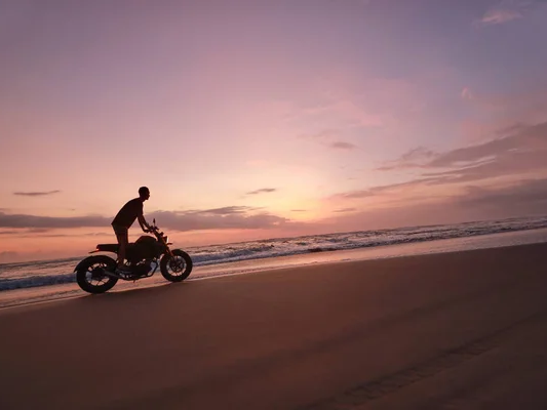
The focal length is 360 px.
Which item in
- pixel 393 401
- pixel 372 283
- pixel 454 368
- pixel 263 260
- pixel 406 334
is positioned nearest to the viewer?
pixel 393 401

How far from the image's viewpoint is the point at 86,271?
8991 millimetres

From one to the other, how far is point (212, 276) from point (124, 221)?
3203mm

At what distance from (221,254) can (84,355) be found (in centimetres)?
1652

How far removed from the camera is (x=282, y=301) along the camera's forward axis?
596 centimetres

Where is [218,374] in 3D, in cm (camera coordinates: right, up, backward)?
(-49, -151, -321)

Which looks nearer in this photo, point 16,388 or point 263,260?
point 16,388

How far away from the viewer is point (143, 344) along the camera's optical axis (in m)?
4.19

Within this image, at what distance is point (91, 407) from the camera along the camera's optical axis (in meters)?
2.80

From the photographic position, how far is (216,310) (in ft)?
18.7

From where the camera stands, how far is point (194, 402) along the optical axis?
2.74 metres

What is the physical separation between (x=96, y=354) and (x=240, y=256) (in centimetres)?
1587

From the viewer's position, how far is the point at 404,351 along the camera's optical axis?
3.47m

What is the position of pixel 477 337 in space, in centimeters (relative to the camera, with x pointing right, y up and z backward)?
(208, -136, -368)

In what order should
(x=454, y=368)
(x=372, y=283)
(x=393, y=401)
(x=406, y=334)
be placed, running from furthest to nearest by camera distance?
(x=372, y=283) > (x=406, y=334) > (x=454, y=368) > (x=393, y=401)

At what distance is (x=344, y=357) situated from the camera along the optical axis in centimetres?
342

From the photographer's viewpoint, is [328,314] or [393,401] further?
[328,314]

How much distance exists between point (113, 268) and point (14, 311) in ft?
8.80

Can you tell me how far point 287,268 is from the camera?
10990 millimetres

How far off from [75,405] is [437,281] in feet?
20.9

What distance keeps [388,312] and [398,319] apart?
376mm

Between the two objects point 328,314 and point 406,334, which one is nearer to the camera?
point 406,334

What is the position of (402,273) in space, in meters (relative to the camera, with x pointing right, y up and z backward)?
(3.06, -1.63, -8.56)
